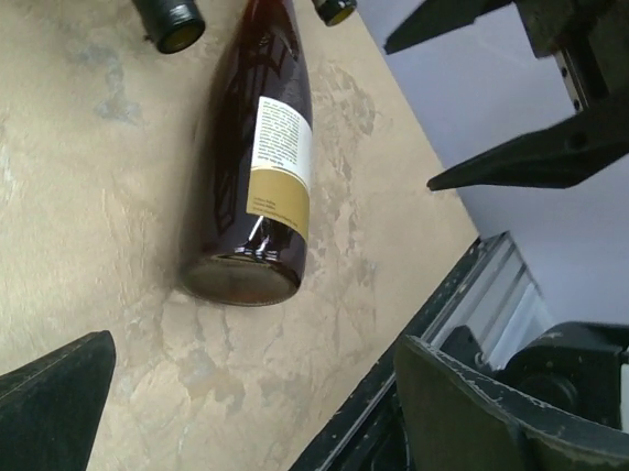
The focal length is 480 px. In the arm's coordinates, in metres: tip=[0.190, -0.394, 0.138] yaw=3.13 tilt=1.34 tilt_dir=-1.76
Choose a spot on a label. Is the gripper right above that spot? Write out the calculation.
Label: at (282, 153)
Spot straight below the gripper: (102, 399)
Error right in the image ≈ 0.051 m
Error up in the image ≈ 0.129 m
Image right, in the arm's axes = (cos(yaw), sin(yaw)) = (cos(3.13), sin(3.13)) = (-1.000, 0.012)
Image up, in the arm's axes = (-sin(yaw), cos(yaw)) = (-0.012, -1.000)
Move = error right * image right + error up * image up = 0.051 * (-1.000, 0.012) + 0.129 * (-0.012, -1.000) = (-0.053, -0.128) m
Target = tip + move = (0.190, -0.394) + (-0.053, -0.128) = (0.137, -0.522) m
Length of the move = sqrt((-0.053)^2 + (-0.128)^2) = 0.139 m
Lined up (within 0.02 m)? 0.139 >= 0.02, so no
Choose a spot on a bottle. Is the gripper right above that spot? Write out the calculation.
Bottle: at (249, 219)
Spot straight below the gripper: (102, 399)
Error right in the image ≈ 0.035 m
Error up in the image ≈ 0.084 m
Image right, in the arm's axes = (cos(yaw), sin(yaw)) = (cos(3.13), sin(3.13)) = (-1.000, 0.012)
Image up, in the arm's axes = (-sin(yaw), cos(yaw)) = (-0.012, -1.000)
Move = error right * image right + error up * image up = 0.035 * (-1.000, 0.012) + 0.084 * (-0.012, -1.000) = (-0.036, -0.084) m
Target = tip + move = (0.190, -0.394) + (-0.036, -0.084) = (0.154, -0.478) m
Length of the move = sqrt((-0.036)^2 + (-0.084)^2) = 0.091 m
Lined up (within 0.02 m)? 0.091 >= 0.02, so no
